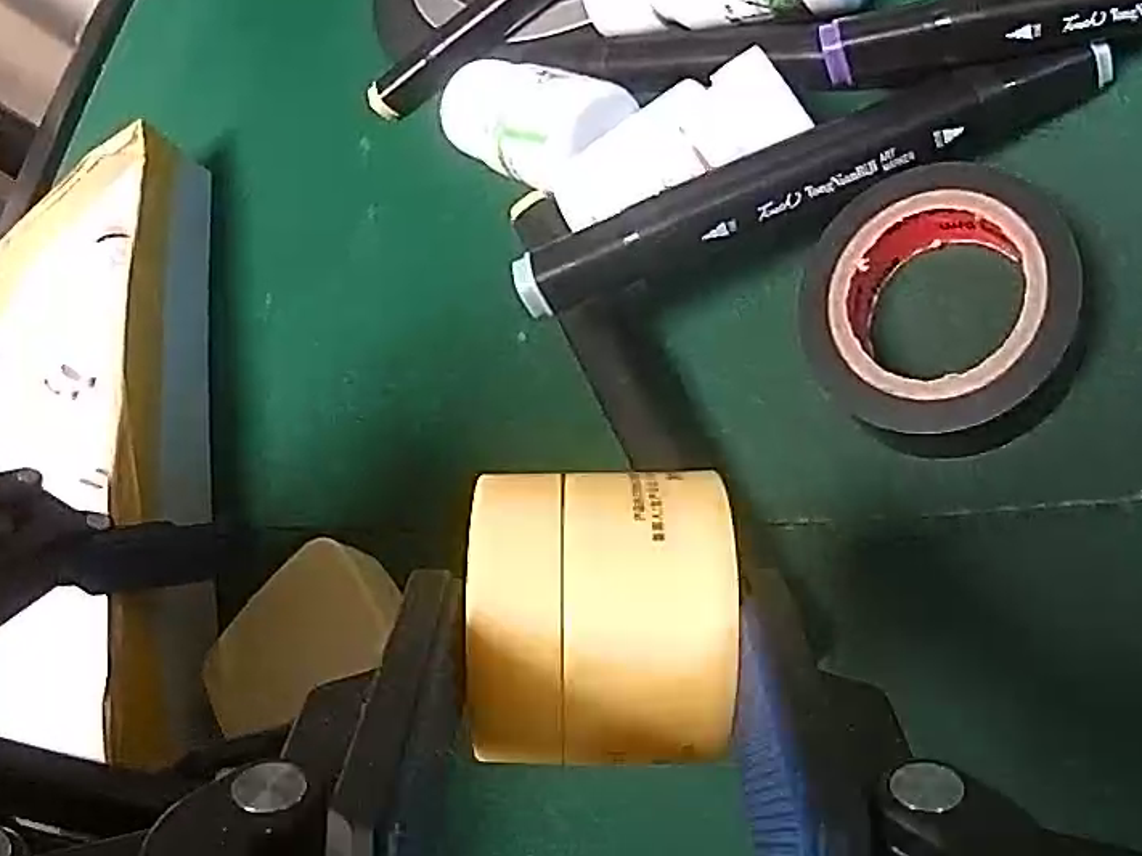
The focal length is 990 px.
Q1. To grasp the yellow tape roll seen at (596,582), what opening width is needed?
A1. It's about 2.9 cm across.

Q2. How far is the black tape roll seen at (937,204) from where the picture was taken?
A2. Its depth is about 19.1 cm.

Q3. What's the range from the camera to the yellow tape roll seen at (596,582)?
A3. Depth: 10.2 cm.

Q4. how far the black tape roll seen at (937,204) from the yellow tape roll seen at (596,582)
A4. approx 12.7 cm

